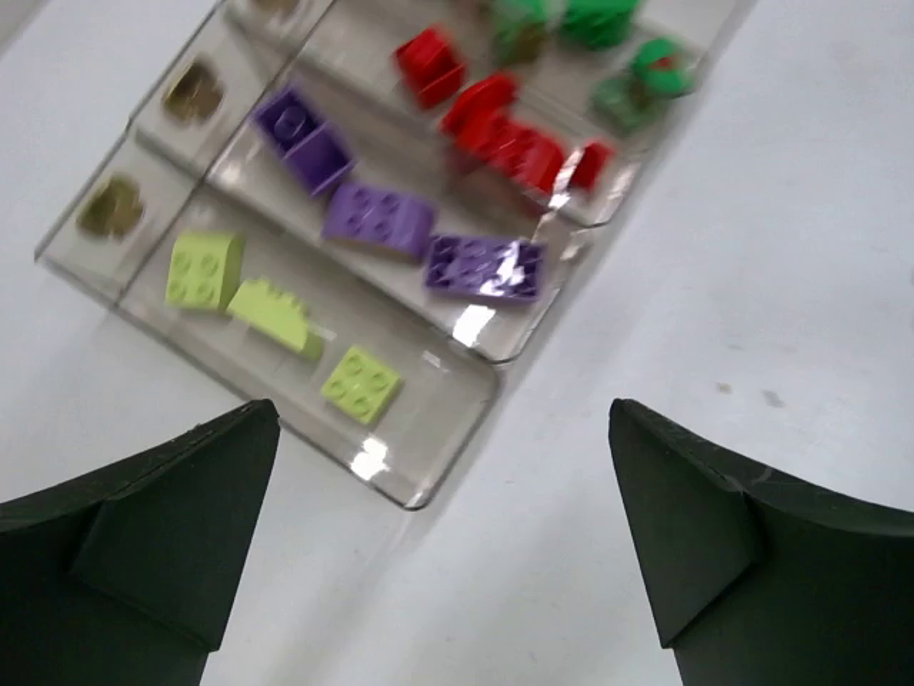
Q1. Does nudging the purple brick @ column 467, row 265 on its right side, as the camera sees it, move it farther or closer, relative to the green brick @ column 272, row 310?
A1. closer

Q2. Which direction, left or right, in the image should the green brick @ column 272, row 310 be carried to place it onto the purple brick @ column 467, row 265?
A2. right

